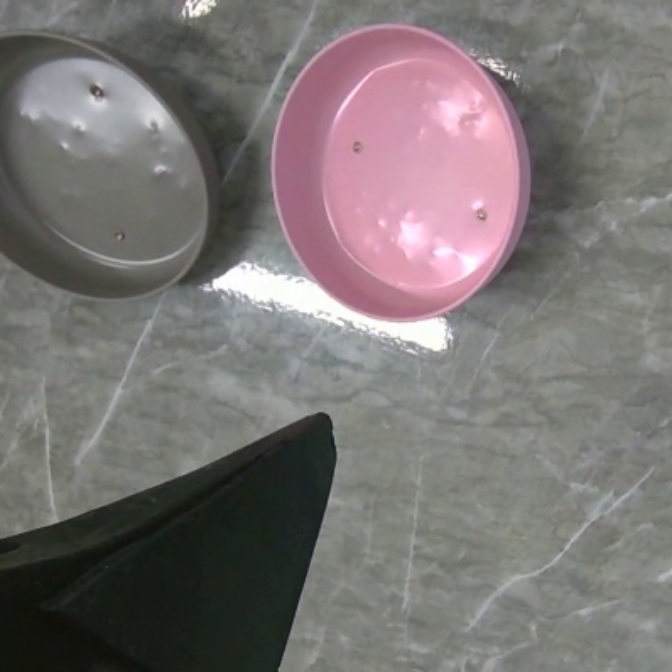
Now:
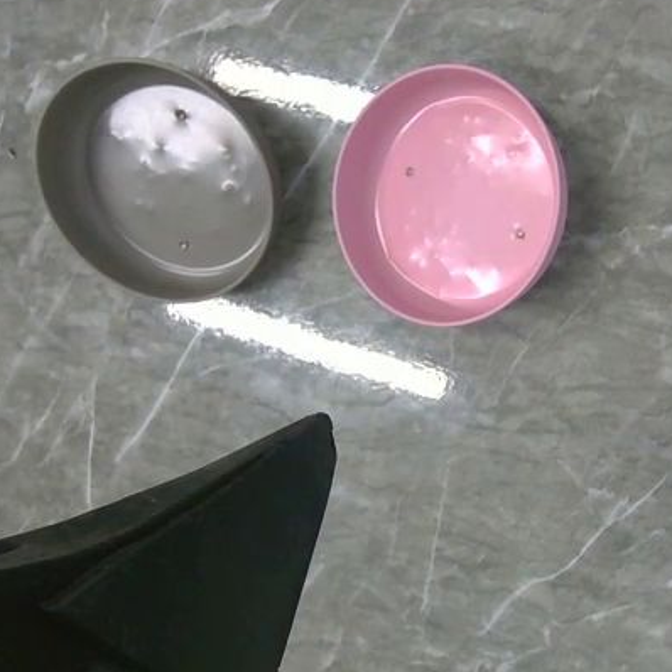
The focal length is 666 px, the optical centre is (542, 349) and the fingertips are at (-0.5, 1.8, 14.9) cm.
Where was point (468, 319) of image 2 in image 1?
[431, 311]
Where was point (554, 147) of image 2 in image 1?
[511, 116]
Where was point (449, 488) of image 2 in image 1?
[424, 486]
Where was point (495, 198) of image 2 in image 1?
[452, 174]
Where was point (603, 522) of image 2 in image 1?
[587, 517]
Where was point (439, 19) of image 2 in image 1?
out of view
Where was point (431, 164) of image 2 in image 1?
[380, 138]
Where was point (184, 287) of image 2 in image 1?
[125, 283]
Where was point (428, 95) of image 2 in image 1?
[370, 59]
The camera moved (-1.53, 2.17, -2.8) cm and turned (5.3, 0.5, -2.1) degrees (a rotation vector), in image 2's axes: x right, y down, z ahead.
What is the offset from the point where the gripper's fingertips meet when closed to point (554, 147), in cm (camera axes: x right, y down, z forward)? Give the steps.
Same point in image 1: (511, 116)
Lens distortion: small
Without the rotation = (511, 116) rotated by (-5.3, -0.5, 2.1) degrees = (513, 182)
Shift in x = 513 - 554 = -41 px
Pixels from centre = 513 - 542 = -29 px
Depth = (focal length * move right - pixels from centre * move ahead) / shift = (666 * (-1.53) - (-29) * (-2.8)) / (-41) = (-1018.98 - 81.2) / (-41) = -1100.18 / (-41) = 26.8 cm
Right of the camera = (x - centre x) * depth / focal length = (554 - 542) * 26.8 / 666 = 0.5 cm
Down from the camera = (y - centre y) * depth / focal length = (147 - 349) * 26.8 / 666 = -8.1 cm
Offset = (right, down, depth) - fingertips = (0.5, -8.1, 26.8) - (-0.5, 1.8, 14.9) = (1.0, -9.9, 11.9) cm
Between the fingers? no
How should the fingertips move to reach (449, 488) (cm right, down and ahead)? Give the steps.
Same point in image 1: (424, 486)
Lens distortion: small
Without the rotation = (424, 486) rotated by (-5.3, -0.5, 2.1) degrees = (409, 547)
Shift in y = 547 - 488 = 59 px
Pixels from centre = 547 - 349 = 198 px
Depth = (focal length * move down - pixels from centre * move ahead) / shift = (666 * 2.17 - 198 * (-2.8)) / 59 = (1445.22 - (-554.4)) / 59 = 1999.62 / 59 = 33.9 cm
Right of the camera = (x - centre x) * depth / focal length = (449 - 542) * 33.9 / 666 = -4.7 cm
Down from the camera = (y - centre y) * depth / focal length = (488 - 349) * 33.9 / 666 = 7.1 cm
Offset = (right, down, depth) - fingertips = (-4.7, 7.1, 33.9) - (-0.5, 1.8, 14.9) = (-4.2, 5.3, 19.0) cm
Between the fingers? no
